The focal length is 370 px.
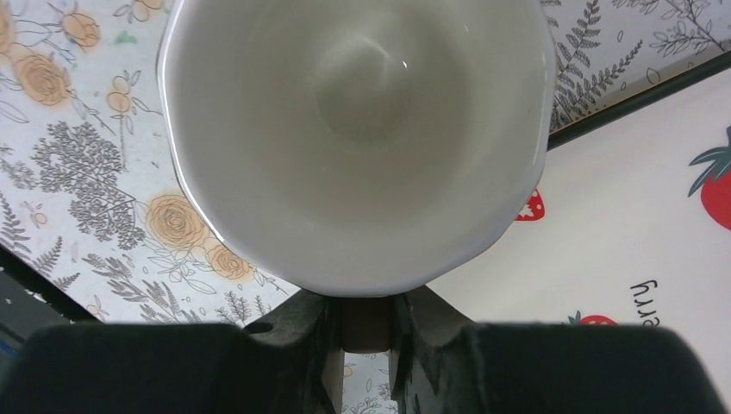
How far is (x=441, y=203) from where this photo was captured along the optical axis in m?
0.095

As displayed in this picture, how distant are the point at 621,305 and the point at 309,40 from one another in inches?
10.23

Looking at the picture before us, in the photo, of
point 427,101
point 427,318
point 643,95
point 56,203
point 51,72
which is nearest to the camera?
point 427,318

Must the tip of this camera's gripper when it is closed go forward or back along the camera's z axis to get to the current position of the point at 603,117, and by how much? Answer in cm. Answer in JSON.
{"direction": "forward", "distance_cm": 4.2}

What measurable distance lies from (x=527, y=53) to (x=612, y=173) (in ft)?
0.552

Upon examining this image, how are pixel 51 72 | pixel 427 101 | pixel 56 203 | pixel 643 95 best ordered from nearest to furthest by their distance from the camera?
pixel 427 101 → pixel 643 95 → pixel 51 72 → pixel 56 203

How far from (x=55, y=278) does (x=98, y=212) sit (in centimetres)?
6.7

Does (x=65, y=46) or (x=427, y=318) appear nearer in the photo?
(x=427, y=318)

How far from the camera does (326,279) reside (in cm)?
9.2

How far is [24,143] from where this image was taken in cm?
22.3

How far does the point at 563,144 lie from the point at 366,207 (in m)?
0.151

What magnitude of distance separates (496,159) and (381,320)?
58 mm

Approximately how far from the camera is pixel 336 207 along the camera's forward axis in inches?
3.86

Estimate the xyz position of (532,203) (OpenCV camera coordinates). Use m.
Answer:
(0.098, -0.004, 0.223)

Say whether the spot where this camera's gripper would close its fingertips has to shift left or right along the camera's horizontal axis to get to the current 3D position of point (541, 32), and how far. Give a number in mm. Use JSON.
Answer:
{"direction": "right", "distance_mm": 39}

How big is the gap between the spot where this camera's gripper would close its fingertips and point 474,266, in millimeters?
115

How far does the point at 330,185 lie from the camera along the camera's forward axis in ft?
0.339

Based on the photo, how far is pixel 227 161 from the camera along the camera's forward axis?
87 millimetres

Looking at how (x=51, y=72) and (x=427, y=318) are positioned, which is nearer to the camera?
(x=427, y=318)

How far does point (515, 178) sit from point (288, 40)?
0.068m

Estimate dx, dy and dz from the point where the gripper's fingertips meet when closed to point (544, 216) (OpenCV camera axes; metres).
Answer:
(0.107, -0.015, 0.076)

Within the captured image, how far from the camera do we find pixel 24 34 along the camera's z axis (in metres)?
0.200

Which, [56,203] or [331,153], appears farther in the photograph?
[56,203]

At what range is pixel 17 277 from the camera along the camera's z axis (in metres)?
0.259

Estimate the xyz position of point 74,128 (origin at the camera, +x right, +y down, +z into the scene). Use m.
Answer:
(-0.174, -0.049, 0.218)

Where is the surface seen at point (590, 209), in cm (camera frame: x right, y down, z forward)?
(13.3, -0.1, 22.3)

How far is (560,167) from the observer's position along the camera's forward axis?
21.4cm
